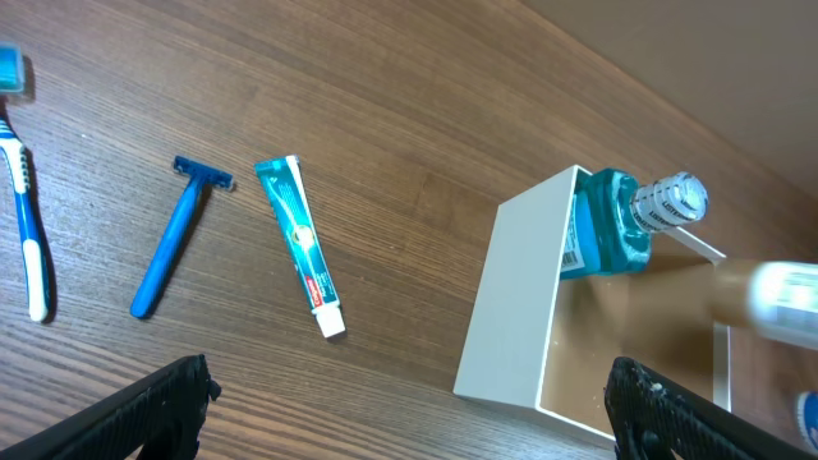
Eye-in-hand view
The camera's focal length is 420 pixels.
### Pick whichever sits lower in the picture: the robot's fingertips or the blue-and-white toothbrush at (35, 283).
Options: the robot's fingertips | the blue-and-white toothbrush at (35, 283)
the robot's fingertips

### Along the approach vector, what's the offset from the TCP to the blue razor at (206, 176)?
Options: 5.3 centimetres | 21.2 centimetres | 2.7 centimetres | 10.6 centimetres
21.2 centimetres

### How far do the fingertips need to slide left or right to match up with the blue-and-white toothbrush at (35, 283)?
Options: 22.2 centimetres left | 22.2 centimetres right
22.2 centimetres left

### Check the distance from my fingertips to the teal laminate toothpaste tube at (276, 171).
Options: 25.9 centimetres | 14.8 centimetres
25.9 centimetres

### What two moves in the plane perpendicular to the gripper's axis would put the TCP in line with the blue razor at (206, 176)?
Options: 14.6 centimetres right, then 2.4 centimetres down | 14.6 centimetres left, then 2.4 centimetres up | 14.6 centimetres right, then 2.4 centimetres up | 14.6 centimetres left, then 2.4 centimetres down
14.6 centimetres left, then 2.4 centimetres down

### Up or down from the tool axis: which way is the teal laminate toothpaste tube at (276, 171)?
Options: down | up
down

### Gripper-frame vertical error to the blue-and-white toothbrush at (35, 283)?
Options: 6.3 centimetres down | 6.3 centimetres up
6.3 centimetres down

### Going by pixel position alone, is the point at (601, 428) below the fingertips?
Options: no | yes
yes

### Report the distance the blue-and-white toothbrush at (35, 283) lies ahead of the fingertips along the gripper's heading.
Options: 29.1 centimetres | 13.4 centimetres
13.4 centimetres

